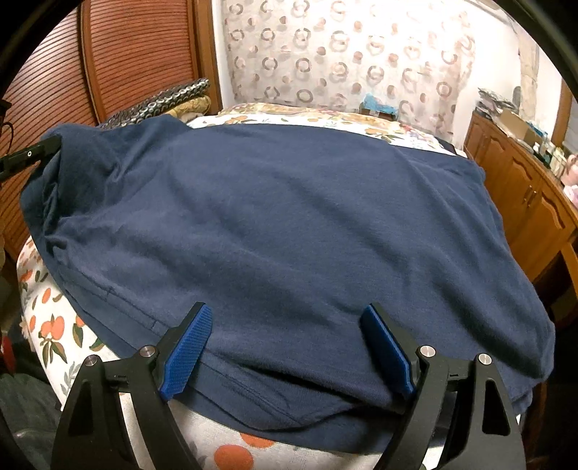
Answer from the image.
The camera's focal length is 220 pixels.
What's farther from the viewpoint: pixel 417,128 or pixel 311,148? pixel 417,128
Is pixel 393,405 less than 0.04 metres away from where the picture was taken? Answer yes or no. No
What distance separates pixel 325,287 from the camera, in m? 0.111
